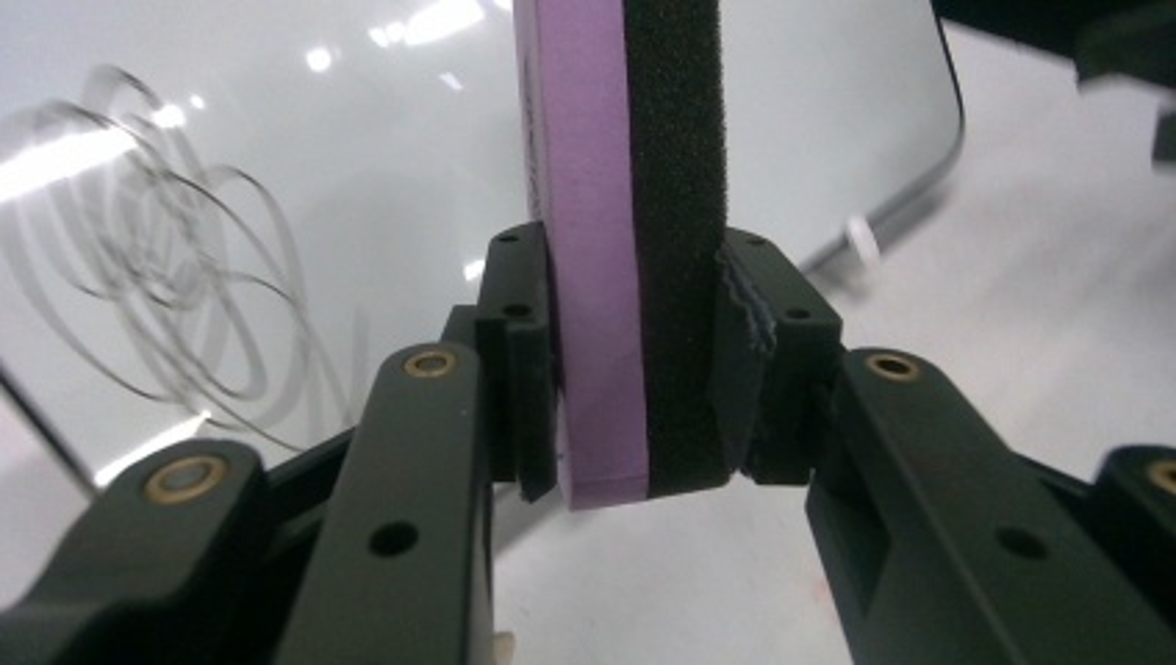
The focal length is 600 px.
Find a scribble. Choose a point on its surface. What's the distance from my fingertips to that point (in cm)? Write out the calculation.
Where the fingertips would meet: at (614, 306), depth ≈ 10.8 cm
Scribble: at (156, 234), depth ≈ 15.6 cm
Forward = object depth - fingertip depth = 15.6 - 10.8 = 4.8 cm
Right of the fingertips ≈ -11.8 cm
Down from the fingertips ≈ -2.1 cm
Total distance = sqrt(forward^2 + right^2 + down^2) = sqrt(4.8^2 + (-11.8)^2 + (-2.1)^2) = 12.9 cm
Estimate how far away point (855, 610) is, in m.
0.074
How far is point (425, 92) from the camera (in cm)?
18.7
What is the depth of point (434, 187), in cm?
19.0
